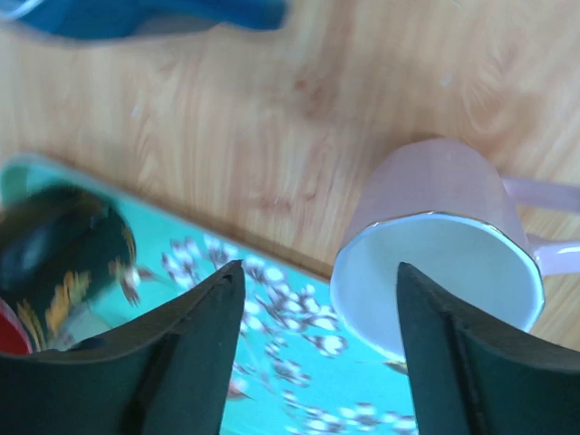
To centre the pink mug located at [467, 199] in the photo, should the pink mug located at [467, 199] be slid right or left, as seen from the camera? left
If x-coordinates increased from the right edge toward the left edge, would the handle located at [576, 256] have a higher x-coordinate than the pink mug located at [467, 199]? no
